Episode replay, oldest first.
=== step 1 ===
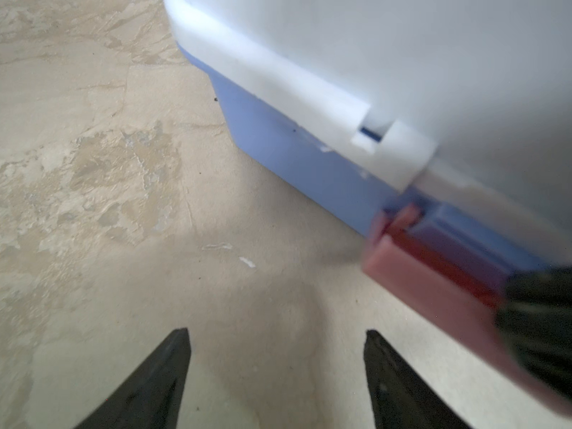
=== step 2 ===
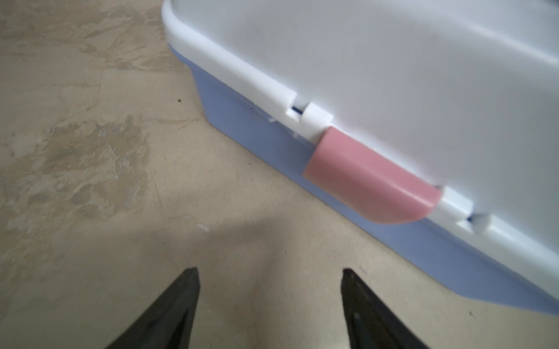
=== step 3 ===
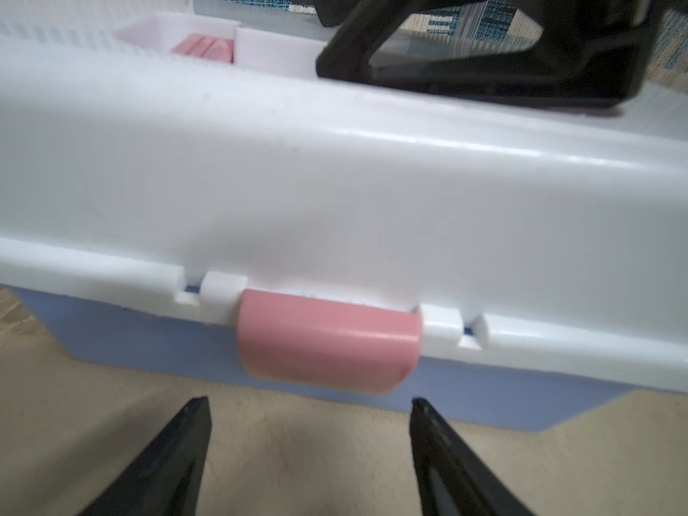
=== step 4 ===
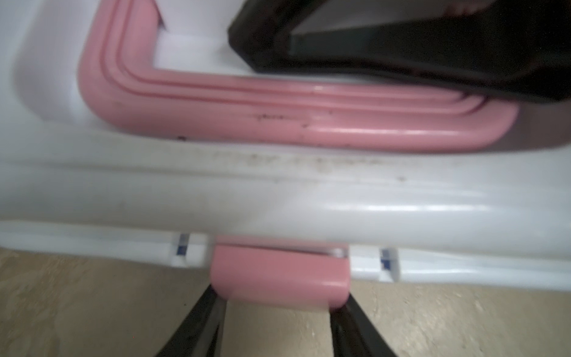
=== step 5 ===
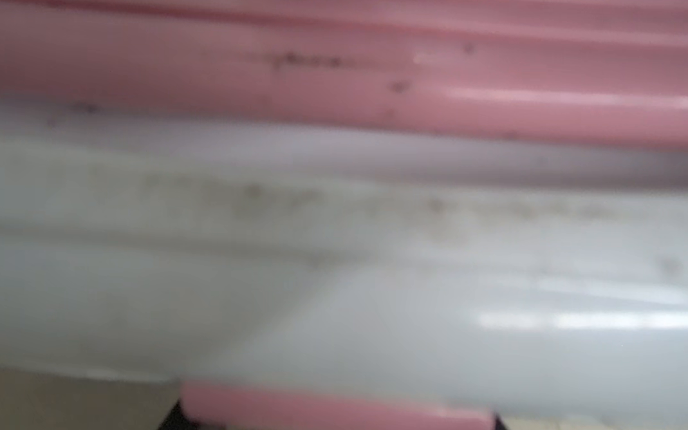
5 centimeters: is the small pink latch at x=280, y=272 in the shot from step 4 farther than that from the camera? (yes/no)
Yes
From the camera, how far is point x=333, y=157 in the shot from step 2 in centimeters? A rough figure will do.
About 8 centimeters
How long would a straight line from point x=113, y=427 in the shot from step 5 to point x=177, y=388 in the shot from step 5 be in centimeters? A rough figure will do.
About 2 centimeters
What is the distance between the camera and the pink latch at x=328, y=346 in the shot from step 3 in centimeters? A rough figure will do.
About 8 centimeters
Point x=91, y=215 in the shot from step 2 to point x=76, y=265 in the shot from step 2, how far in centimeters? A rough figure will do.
About 3 centimeters
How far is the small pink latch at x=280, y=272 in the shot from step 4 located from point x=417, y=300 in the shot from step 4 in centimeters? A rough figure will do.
About 13 centimeters
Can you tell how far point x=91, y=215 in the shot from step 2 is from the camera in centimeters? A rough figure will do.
About 14 centimeters
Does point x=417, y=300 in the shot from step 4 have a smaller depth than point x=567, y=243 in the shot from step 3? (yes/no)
No
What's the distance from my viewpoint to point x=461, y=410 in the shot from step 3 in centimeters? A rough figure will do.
About 14 centimeters
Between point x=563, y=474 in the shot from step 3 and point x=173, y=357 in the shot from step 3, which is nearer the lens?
Point x=173, y=357 in the shot from step 3
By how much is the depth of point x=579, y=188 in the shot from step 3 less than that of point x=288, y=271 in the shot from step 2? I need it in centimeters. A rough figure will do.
7 centimeters
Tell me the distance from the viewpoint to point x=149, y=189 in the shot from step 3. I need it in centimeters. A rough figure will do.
About 6 centimeters
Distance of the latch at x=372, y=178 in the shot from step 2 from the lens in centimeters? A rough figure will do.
About 8 centimeters
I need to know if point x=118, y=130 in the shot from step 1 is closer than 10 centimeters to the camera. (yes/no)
No
